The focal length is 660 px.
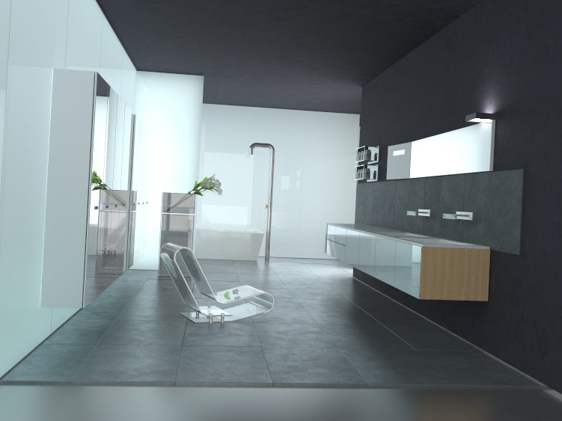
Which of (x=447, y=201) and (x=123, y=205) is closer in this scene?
(x=447, y=201)

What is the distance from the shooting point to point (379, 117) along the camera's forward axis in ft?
38.2

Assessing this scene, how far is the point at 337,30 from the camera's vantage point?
29.1 feet

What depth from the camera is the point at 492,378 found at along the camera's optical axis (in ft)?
18.8

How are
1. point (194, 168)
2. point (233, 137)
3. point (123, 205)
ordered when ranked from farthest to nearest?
1. point (233, 137)
2. point (194, 168)
3. point (123, 205)

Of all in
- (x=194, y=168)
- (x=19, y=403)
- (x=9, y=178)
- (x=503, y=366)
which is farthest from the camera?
(x=194, y=168)

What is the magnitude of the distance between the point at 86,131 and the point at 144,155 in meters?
4.69

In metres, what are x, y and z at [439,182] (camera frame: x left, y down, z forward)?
(-2.01, -0.35, 8.32)

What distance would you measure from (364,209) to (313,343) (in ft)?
19.0

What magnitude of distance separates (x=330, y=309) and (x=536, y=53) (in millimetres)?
4512

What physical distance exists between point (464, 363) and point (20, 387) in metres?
3.86

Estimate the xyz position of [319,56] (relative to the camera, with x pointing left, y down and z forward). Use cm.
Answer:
(-61, -247, 1055)

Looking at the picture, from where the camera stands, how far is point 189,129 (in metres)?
12.8

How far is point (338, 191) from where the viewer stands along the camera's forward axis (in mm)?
16990

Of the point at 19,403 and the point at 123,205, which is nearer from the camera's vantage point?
the point at 19,403

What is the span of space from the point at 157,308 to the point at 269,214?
7.70 meters

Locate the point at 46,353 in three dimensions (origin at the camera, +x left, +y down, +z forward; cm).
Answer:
(207, 126, 598)

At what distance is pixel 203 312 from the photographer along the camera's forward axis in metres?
7.86

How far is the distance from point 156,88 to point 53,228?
6904 mm

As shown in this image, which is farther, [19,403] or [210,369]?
[210,369]

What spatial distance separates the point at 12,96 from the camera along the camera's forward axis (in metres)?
5.03

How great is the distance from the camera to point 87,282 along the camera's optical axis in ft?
20.9

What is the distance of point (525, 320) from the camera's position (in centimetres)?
595
